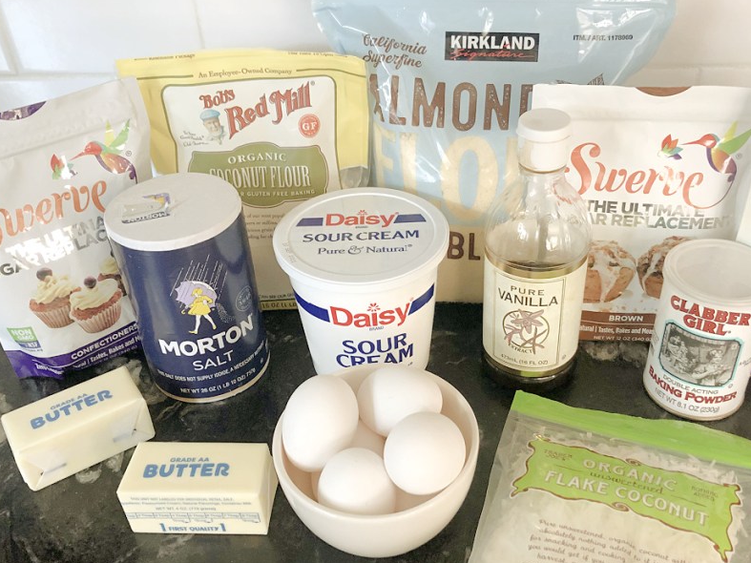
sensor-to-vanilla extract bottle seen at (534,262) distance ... 734 millimeters
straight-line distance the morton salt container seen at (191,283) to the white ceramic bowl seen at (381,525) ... 189 millimeters
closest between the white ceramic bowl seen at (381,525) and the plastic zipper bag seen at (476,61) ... the white ceramic bowl
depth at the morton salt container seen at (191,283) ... 689 millimeters
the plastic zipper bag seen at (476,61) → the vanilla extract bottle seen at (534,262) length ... 134 millimeters
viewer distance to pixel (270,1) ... 784 millimeters
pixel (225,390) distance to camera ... 753 millimeters
